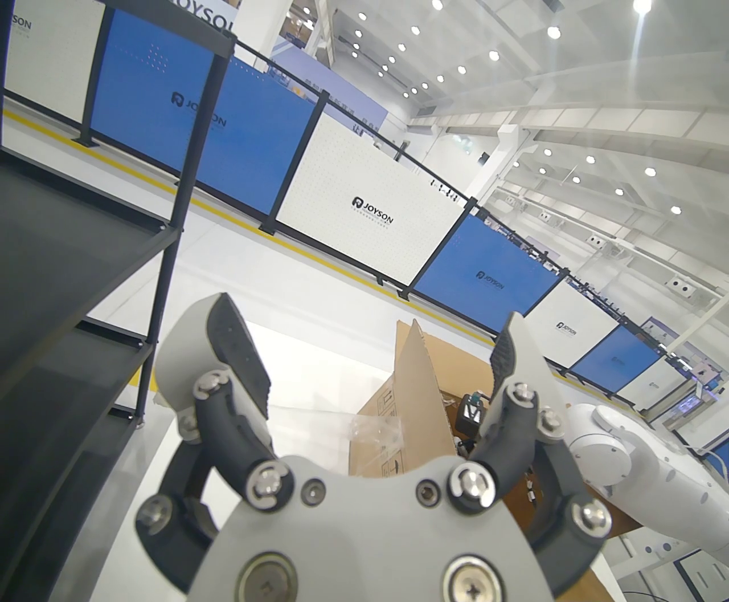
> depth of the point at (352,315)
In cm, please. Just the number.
213.8
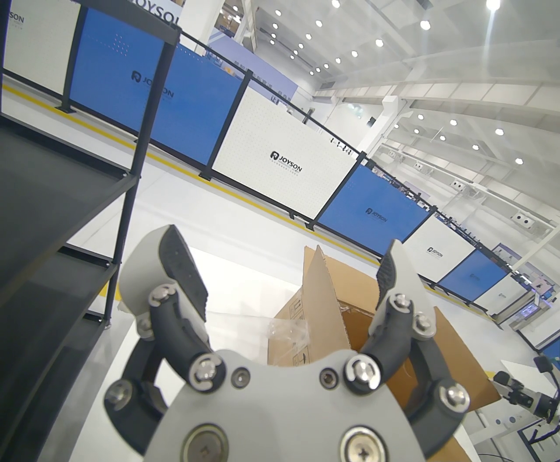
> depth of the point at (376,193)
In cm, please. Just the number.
272.5
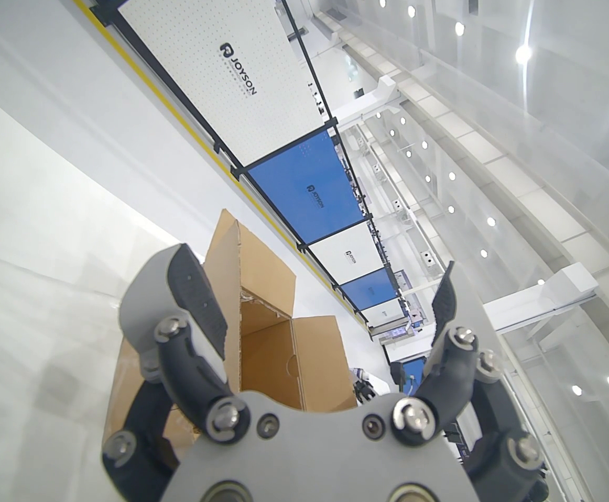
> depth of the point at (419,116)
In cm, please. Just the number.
678.8
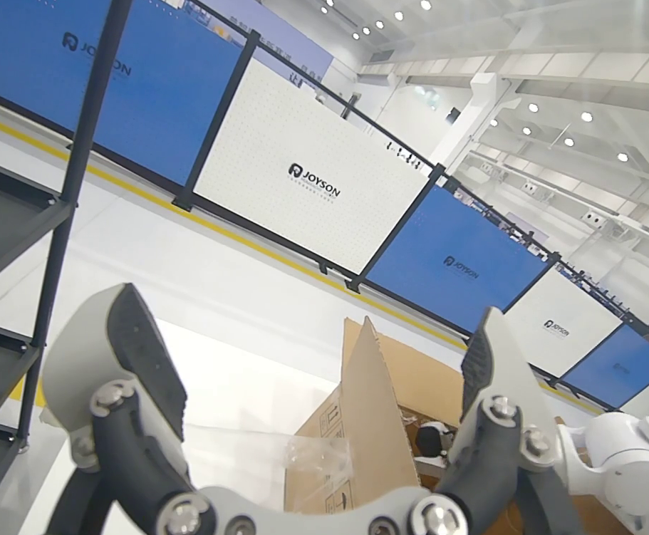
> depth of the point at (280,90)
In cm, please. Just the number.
219.7
